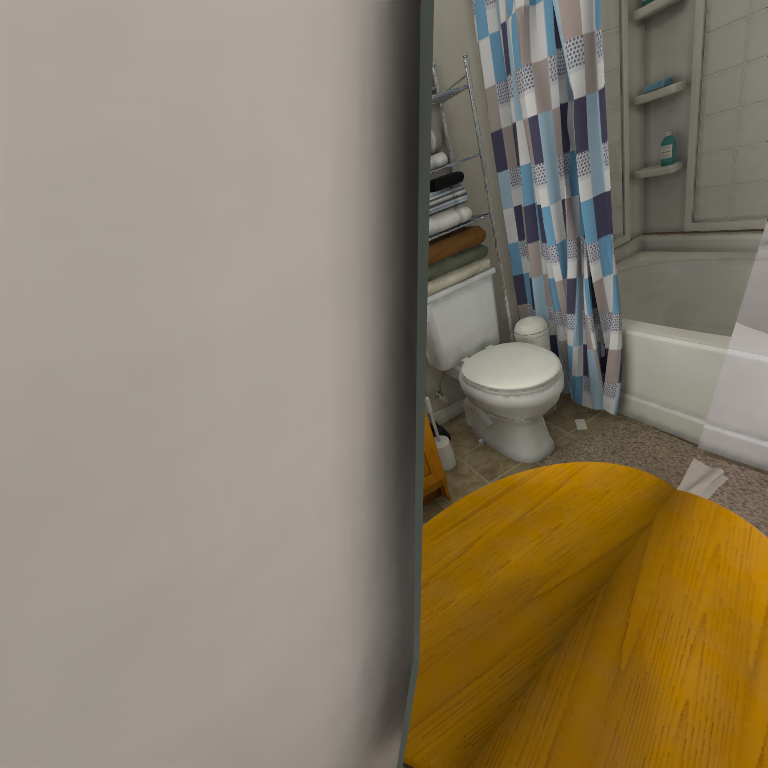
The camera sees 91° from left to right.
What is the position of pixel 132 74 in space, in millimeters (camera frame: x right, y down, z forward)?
(-56, -68, 83)

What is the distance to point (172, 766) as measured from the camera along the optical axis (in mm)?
165

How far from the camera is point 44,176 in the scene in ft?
0.256

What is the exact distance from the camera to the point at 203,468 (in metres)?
0.129

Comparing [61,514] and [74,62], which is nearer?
[74,62]

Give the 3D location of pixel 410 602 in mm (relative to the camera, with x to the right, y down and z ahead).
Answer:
(24, 195, 337)

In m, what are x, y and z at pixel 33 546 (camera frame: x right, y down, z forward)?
(-0.091, 0.042, 0.098)

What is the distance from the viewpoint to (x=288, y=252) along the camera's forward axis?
128mm

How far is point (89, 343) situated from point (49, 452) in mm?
29

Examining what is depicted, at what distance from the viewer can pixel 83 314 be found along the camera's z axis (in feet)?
0.296

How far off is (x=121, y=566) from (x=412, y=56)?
20.4cm

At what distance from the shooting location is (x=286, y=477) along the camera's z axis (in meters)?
0.162

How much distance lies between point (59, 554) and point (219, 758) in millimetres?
167

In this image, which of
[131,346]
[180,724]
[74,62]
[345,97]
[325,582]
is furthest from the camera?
[325,582]

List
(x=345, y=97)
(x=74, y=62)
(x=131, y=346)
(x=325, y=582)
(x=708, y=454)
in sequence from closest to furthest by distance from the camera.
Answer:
1. (x=74, y=62)
2. (x=131, y=346)
3. (x=345, y=97)
4. (x=325, y=582)
5. (x=708, y=454)

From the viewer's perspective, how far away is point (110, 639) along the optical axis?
123mm

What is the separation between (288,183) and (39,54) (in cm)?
5.9

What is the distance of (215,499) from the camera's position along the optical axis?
13.7cm

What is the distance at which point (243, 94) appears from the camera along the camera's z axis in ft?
0.334

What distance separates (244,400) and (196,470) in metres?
0.028

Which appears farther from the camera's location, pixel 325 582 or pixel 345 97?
pixel 325 582

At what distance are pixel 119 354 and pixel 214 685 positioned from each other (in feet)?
0.525

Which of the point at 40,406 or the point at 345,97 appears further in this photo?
the point at 345,97
